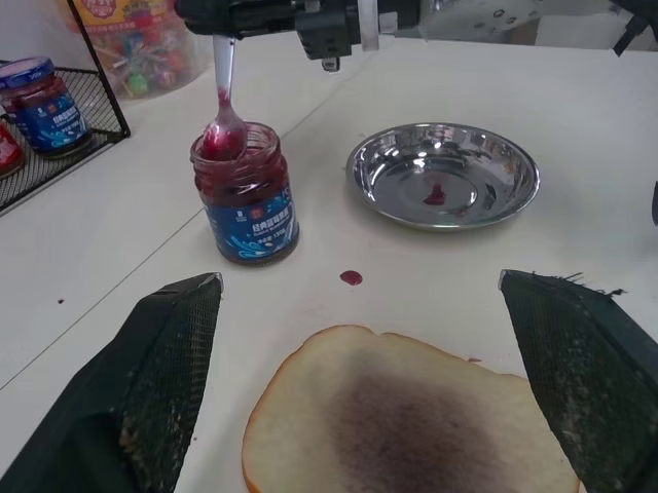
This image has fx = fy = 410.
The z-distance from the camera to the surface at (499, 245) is 27.2 centimeters.
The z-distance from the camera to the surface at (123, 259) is 29.1 centimeters.
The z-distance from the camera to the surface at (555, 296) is 7.8 centimeters.
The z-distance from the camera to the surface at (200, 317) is 8.5 centimeters.
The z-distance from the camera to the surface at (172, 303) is 7.4 centimeters.
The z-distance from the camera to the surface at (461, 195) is 31.0 centimeters.
